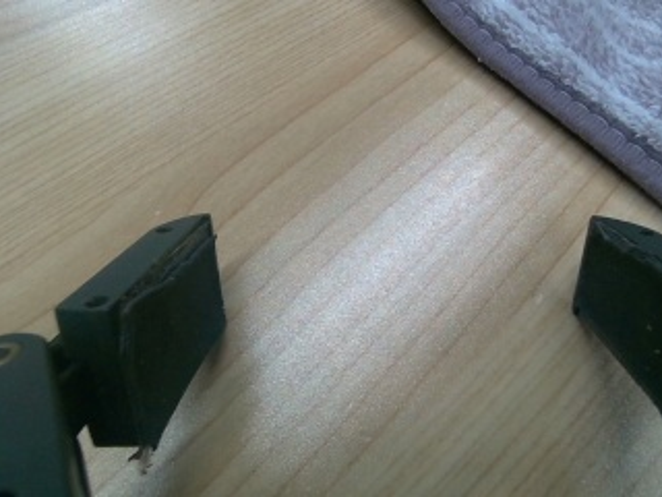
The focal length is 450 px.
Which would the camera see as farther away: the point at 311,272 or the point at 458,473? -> The point at 311,272 is the more distant one.
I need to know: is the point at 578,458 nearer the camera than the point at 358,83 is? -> yes
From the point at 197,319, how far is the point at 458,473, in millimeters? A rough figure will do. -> 60 mm or so.
